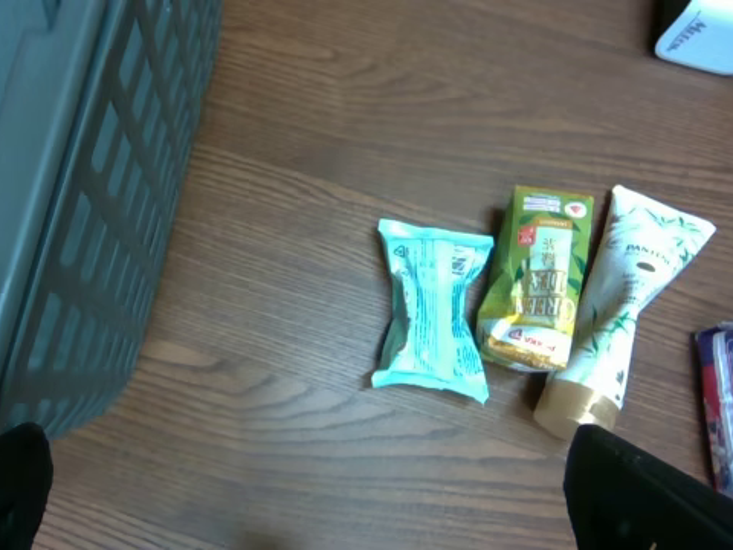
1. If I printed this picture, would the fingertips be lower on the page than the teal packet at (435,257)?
Yep.
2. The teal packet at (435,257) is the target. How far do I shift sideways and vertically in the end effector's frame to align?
101 mm to the right; 77 mm down.
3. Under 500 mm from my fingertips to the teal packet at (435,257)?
Yep.
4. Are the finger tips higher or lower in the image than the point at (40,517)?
Higher.
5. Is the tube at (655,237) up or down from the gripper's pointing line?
Down.
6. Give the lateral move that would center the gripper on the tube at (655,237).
269 mm to the right.
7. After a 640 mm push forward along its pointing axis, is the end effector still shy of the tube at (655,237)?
Nope.
